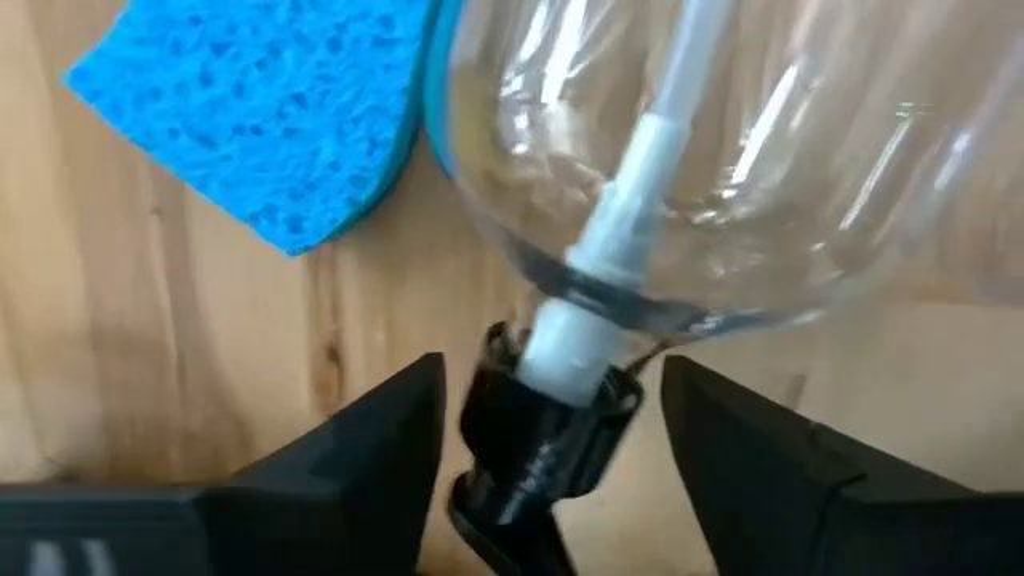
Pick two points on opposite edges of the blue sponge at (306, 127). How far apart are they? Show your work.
Actual span: about 6.8 cm
Edge pixels: (116, 127), (416, 127)
Span in pixels = 416 - 116 = 300 px
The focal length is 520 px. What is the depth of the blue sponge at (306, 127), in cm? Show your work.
Depth = focal length * actual span / span in pixels = 520 * 6.8 / 300 = 11.8 cm
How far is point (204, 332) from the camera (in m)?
0.15
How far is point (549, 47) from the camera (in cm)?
9.8
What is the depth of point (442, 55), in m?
0.10
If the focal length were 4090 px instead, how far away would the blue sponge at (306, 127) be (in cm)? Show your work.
Depth = focal length * actual span / span in pixels = 4090 * 6.8 / 300 = 92.7 cm
